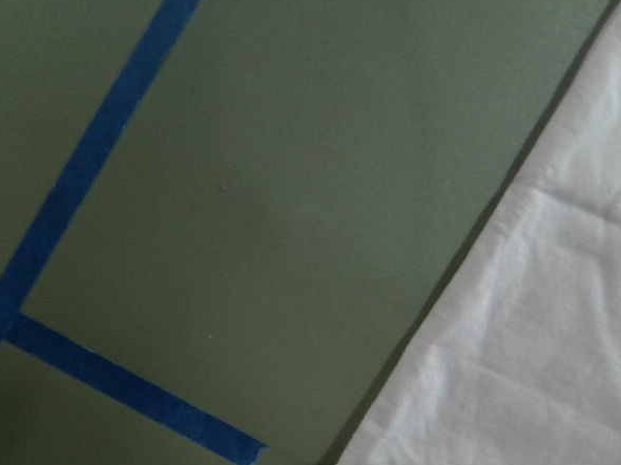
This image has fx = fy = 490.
The spot at (x=212, y=100) sits 0.156 meters from the camera.
From the viewpoint of this photo, the spot at (x=459, y=297) is 0.157 meters away.
The range from the camera to the spot at (x=104, y=63) is 0.155 meters.
The distance between the camera and the spot at (x=500, y=76) comes out to 0.159 meters.
The camera sees the spot at (x=9, y=101) at a depth of 0.155 meters.
The real-world distance between the spot at (x=459, y=297) and the spot at (x=500, y=76) is approximately 0.073 meters.
